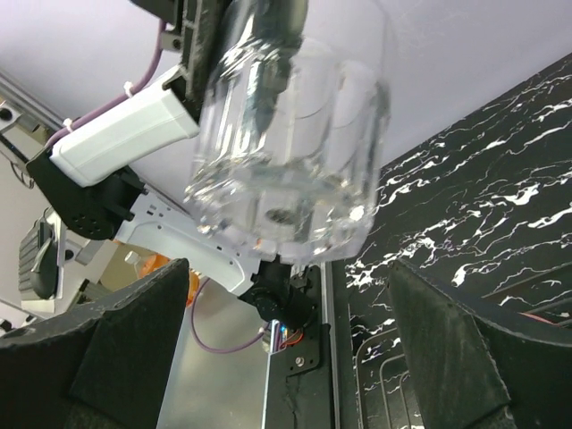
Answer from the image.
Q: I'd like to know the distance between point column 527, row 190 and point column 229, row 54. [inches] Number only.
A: 19.1
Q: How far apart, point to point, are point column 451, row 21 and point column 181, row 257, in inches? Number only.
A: 22.1
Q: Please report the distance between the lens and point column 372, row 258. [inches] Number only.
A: 23.2
